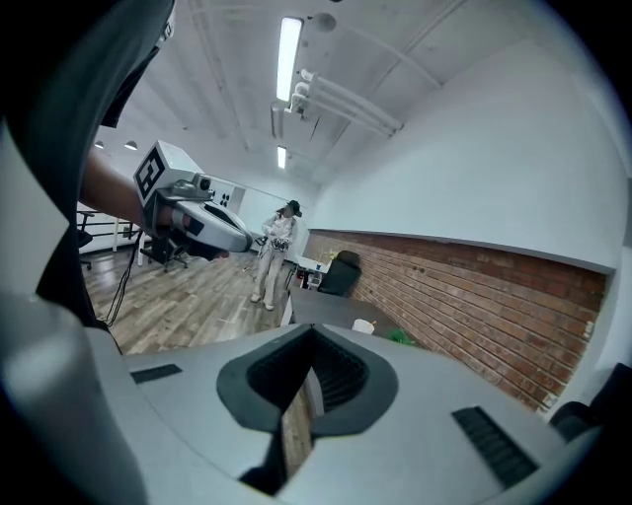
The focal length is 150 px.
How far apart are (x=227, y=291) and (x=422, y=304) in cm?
234.1

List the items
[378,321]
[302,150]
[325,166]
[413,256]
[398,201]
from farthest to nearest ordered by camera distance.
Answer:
[325,166], [302,150], [398,201], [413,256], [378,321]

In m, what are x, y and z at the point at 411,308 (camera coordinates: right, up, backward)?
(0.688, -0.407, -0.943)

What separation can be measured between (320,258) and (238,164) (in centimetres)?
421.6

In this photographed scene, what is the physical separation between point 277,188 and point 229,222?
15.932ft

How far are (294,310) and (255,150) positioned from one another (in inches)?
197.29

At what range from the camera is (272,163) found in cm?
428.2

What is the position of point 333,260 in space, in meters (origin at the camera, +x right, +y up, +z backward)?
(0.233, -0.119, -2.098)

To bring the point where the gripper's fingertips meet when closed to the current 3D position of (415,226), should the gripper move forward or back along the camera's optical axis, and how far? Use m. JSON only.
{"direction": "forward", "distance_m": 0.862}

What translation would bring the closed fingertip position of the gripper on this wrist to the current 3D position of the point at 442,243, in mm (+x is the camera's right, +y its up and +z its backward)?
(872, 118, -737)

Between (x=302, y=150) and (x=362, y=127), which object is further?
(x=302, y=150)

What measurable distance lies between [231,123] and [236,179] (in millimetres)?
1699

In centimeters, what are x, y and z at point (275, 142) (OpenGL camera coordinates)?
(-100.5, 265.1, -303.2)

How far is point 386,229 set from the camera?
126.8cm

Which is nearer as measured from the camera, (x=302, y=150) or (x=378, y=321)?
(x=378, y=321)

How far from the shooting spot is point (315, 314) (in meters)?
0.817

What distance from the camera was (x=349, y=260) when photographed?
1.812 m

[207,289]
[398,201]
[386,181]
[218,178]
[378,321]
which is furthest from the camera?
[218,178]

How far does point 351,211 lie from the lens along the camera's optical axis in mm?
2096

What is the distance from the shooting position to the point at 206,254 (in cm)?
20.6

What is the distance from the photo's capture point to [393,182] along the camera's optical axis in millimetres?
1323

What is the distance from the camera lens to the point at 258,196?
14.464ft

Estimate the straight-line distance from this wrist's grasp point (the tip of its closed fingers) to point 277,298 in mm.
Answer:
2471

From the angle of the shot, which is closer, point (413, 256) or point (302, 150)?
point (413, 256)

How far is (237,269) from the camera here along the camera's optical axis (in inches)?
113.65

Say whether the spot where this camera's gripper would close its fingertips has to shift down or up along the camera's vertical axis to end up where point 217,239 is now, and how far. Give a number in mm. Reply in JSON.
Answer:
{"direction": "up", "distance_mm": 69}

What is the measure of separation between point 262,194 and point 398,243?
4394 millimetres
